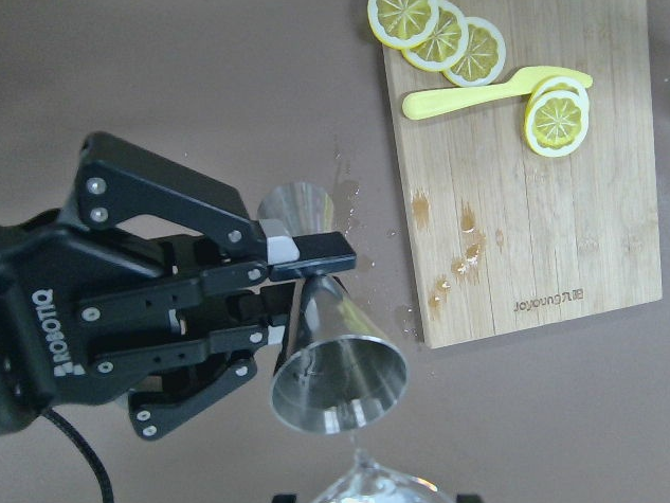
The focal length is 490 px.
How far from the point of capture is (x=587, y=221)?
0.455 meters

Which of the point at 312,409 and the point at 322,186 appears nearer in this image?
the point at 312,409

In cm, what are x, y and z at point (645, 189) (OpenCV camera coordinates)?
(29.1, -5.9, 45.8)

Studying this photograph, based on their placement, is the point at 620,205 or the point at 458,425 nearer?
the point at 620,205

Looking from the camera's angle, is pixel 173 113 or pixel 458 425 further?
pixel 458 425

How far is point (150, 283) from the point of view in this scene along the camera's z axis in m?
0.179

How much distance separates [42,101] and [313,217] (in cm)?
29.1

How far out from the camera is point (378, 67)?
42.5 centimetres

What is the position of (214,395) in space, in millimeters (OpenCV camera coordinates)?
(-52, 63, 213)

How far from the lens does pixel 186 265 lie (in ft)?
0.618

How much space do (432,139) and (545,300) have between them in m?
0.187

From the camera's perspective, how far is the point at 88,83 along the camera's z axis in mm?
396

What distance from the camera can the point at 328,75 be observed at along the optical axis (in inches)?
16.57

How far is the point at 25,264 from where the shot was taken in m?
0.167

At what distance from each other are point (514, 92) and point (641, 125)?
131mm

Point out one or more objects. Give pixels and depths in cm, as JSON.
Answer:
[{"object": "jigger", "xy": [340, 370], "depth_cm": 19.9}]

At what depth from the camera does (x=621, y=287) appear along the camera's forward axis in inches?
18.54

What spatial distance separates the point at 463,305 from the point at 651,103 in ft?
0.829
